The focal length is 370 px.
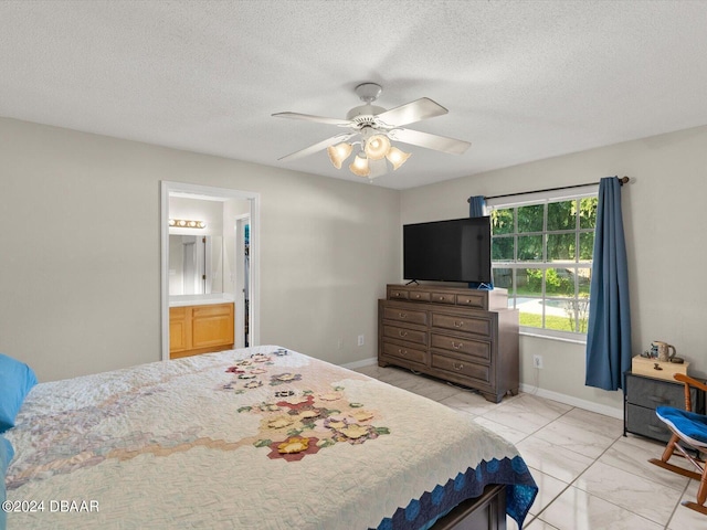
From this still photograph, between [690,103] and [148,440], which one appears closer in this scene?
[148,440]

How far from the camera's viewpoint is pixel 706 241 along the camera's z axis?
9.20 ft

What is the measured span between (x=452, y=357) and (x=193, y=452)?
3.17 metres

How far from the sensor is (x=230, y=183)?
3.77m

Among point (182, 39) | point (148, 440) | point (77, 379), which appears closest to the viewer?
point (148, 440)

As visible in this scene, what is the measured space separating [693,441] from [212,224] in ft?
18.7

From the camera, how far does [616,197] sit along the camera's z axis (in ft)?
10.4

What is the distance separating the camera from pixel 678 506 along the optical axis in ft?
6.82

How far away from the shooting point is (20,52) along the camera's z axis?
185cm

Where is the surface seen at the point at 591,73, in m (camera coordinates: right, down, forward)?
(1.32, -1.06, 2.03)

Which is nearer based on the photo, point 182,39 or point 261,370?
point 182,39

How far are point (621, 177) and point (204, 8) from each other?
3.45 m

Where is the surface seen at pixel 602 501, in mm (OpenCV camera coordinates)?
(1445, 1374, 2125)

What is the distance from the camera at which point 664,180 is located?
300 centimetres

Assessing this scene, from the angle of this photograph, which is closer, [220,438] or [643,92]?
[220,438]

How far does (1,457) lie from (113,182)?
2569mm

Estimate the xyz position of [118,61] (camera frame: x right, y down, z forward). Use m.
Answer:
(-1.24, -1.07, 1.93)

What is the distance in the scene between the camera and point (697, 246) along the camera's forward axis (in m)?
2.85

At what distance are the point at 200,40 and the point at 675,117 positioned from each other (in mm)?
3194

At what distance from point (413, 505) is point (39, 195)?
11.0ft

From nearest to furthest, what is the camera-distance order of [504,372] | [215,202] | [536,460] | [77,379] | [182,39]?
[182,39]
[77,379]
[536,460]
[504,372]
[215,202]

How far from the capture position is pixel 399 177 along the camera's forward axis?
450 centimetres

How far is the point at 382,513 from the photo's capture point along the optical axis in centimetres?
114
